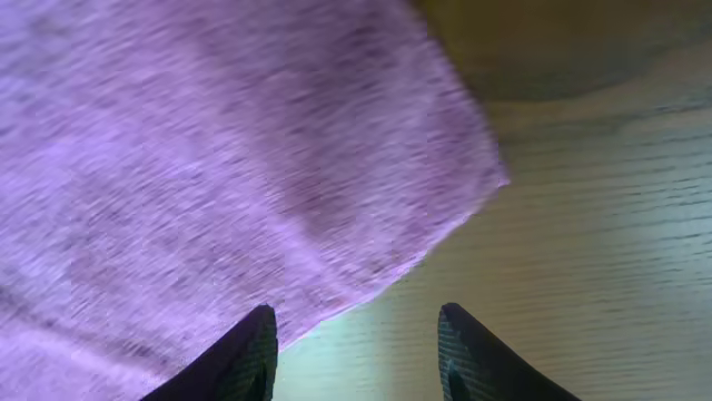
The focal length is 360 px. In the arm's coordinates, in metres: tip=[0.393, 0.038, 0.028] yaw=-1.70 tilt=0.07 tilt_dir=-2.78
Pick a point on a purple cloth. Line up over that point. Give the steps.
Purple cloth: at (248, 152)
Going straight down, the gripper lands at: (349, 244)
Offset right in the picture ≈ -0.031 m
Offset up in the picture ≈ 0.035 m
Picture right, in the arm's axes = (cos(yaw), sin(yaw)) = (cos(-1.70), sin(-1.70)) = (-0.129, -0.992)
Picture up, in the arm's axes = (-sin(yaw), cos(yaw)) = (0.992, -0.129)
Move = offset right × picture right + offset up × picture up = -0.031 × (-0.129, -0.992) + 0.035 × (0.992, -0.129) = (0.039, 0.026) m
Goal = tip + move = (0.393, 0.038) + (0.039, 0.026) = (0.432, 0.064) m
Distance to move = √(0.039² + 0.026²) = 0.047 m
Already lined up (within 0.02 m)? 0.047 ≥ 0.02, so no
